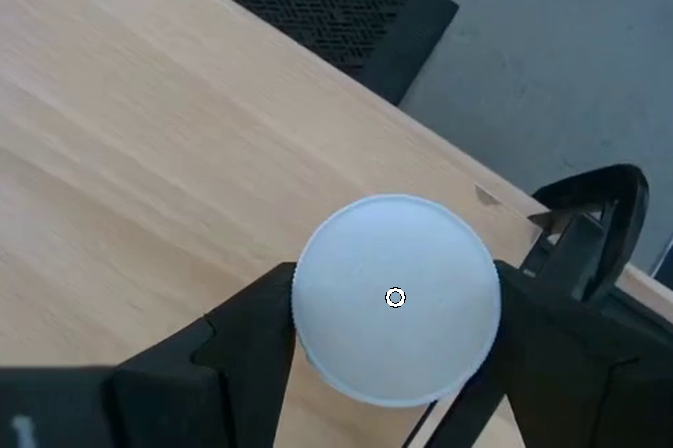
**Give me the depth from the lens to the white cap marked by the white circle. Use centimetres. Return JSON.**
{"estimate_cm": 8.9}

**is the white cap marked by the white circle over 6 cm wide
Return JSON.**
{"estimate": false}

